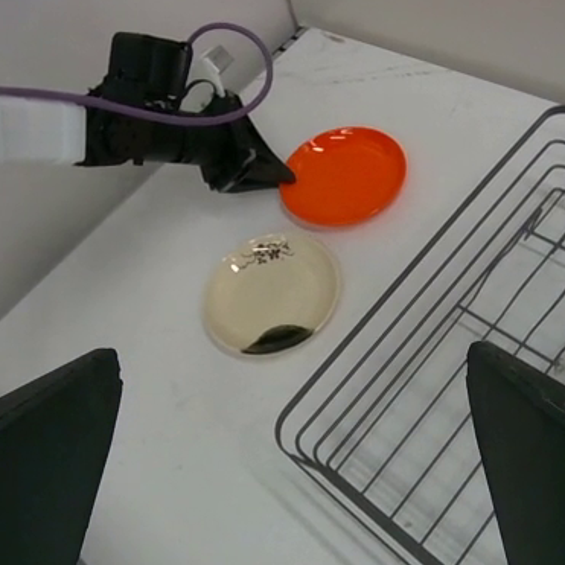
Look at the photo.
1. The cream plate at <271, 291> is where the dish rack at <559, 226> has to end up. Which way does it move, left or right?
Left.
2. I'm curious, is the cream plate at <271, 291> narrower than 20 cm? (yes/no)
Yes.
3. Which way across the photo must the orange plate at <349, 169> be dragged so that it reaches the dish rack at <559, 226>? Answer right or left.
Right.
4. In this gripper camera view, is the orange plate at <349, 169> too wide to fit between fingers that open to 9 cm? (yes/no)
Yes.
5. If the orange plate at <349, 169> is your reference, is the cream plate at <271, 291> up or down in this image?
Down.
